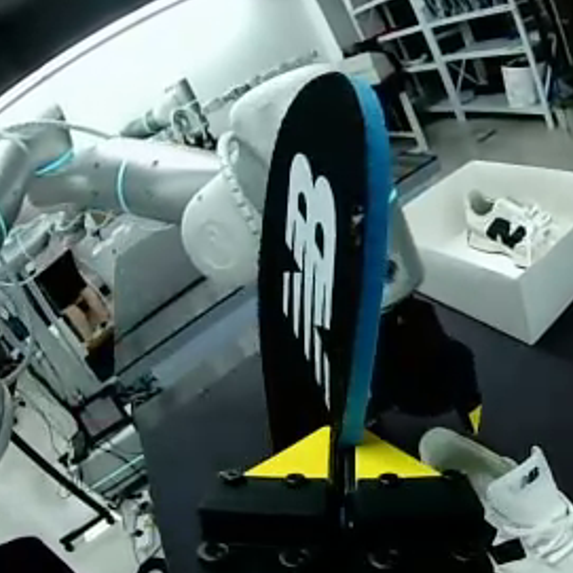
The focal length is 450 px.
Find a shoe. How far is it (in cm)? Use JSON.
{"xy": [508, 227], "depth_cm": 83.1}
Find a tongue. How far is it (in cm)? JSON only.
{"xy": [527, 497], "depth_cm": 37.2}
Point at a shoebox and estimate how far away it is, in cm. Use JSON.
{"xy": [512, 297], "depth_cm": 62.3}
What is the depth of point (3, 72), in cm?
325.3
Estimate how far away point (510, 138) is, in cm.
338.3
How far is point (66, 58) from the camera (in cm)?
350.3
